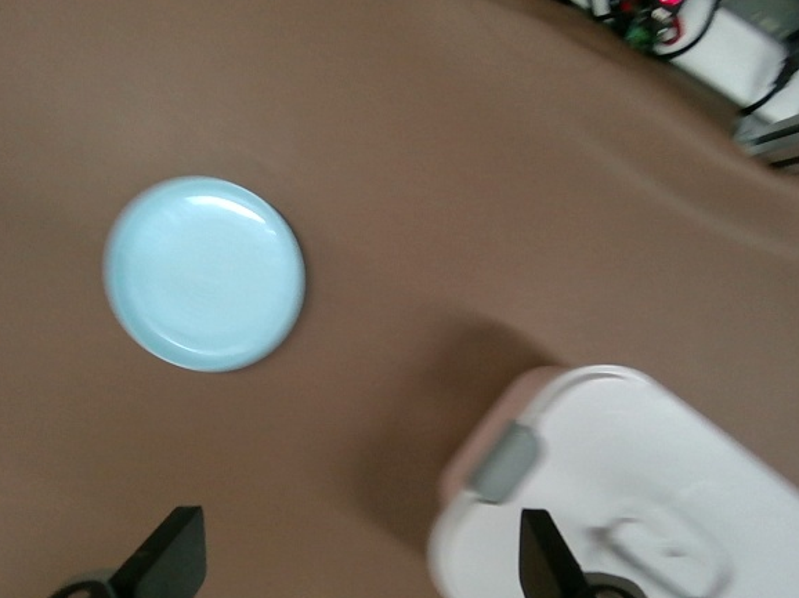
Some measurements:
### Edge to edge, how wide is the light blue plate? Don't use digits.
nineteen centimetres

